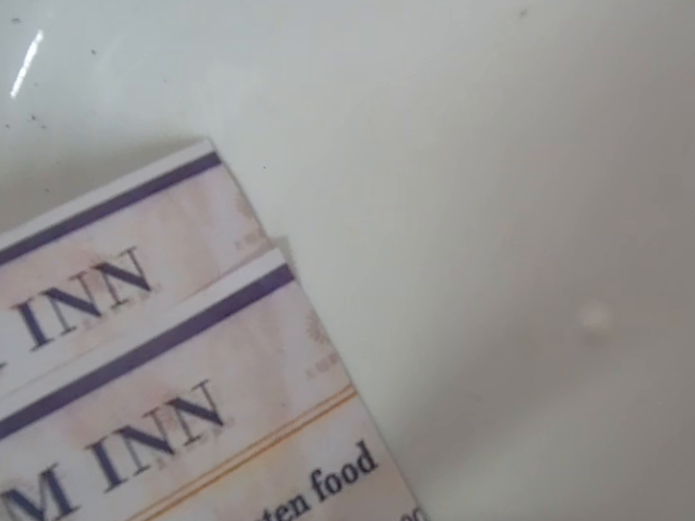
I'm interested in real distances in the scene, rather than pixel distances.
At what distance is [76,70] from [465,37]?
8.4 centimetres

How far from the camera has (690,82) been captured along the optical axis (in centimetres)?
7.6

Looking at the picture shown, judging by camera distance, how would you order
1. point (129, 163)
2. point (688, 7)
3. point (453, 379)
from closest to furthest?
point (688, 7) → point (453, 379) → point (129, 163)

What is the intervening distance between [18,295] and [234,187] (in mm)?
38

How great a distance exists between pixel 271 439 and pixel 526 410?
0.04 meters

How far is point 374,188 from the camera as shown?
10.4 cm

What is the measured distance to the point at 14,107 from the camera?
0.14 metres

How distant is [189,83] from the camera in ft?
0.41

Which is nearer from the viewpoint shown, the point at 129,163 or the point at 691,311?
the point at 691,311

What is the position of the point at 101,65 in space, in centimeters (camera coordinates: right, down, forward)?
(-4.8, -3.5, 13.7)

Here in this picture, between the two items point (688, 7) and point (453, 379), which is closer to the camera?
point (688, 7)

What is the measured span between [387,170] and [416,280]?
0.65 inches

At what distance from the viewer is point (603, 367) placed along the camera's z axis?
0.08 meters

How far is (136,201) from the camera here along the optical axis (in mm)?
115

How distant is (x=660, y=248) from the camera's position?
78mm

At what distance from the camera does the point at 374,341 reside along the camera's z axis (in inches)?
4.14

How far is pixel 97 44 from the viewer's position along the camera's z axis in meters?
0.14

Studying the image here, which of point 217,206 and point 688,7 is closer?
point 688,7

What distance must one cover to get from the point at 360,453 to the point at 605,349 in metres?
0.04

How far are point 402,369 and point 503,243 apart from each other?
25 mm

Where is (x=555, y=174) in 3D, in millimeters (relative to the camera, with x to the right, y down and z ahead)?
(28, -10, 86)

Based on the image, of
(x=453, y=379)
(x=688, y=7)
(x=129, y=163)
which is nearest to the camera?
(x=688, y=7)

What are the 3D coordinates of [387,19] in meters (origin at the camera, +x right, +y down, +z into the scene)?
(0.007, -0.033, 0.101)
